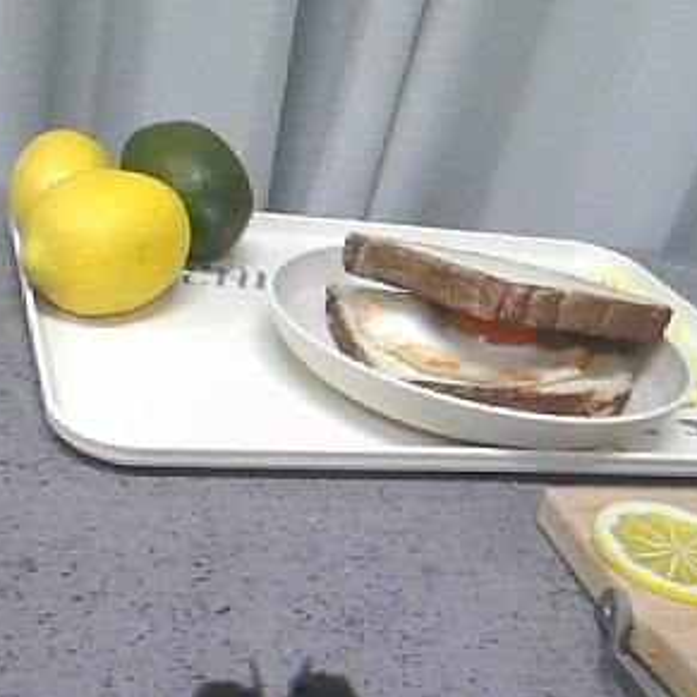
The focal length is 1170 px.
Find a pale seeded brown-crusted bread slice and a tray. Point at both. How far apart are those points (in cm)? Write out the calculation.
Pale seeded brown-crusted bread slice: at (463, 281), depth ≈ 48.4 cm
Tray: at (190, 379), depth ≈ 50.2 cm
Gap across the image ≈ 12.0 cm
Depth gap = 50.2 − 48.4 = 1.8 cm
Distance = √(gap across the image² + depth gap²) = √(12.0² + 1.8²) = 12.1 cm
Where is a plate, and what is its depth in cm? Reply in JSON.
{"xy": [350, 377], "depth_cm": 48.2}
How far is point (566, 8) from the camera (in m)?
0.735
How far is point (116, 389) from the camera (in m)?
0.481
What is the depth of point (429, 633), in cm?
37.5
